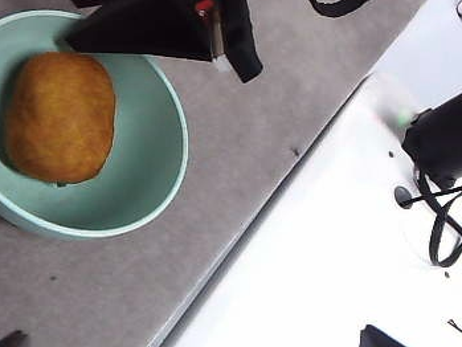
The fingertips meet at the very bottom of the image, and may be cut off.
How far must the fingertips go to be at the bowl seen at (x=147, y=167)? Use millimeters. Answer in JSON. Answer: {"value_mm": 217}
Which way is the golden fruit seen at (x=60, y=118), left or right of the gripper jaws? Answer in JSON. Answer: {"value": "left"}
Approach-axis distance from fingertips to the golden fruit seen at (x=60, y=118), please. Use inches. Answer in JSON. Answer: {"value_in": 7.2}
